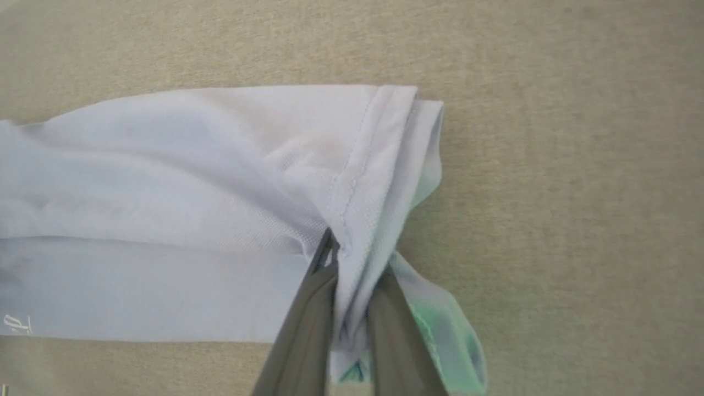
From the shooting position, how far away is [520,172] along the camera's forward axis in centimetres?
13.0

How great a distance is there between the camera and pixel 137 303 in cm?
17.5

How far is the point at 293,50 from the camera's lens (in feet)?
0.537

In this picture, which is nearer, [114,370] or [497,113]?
[497,113]

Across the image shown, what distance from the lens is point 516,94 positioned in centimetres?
13.4

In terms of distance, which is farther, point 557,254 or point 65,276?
point 65,276

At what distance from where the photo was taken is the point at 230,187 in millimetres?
143

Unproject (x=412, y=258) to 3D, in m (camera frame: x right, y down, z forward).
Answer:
(0.030, 0.020, 0.137)

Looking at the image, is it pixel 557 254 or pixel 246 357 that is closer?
pixel 557 254

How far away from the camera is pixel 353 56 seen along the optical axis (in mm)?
154

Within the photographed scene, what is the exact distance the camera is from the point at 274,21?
0.171 meters

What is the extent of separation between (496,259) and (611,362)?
0.223ft

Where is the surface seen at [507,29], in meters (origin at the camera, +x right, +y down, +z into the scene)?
(0.081, -0.100, 0.139)

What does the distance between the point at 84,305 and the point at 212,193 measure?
0.491ft

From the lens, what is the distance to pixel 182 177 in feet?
0.492

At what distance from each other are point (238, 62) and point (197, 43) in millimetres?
42

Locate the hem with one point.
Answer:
(352,181)

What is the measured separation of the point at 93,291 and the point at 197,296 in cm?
9.2
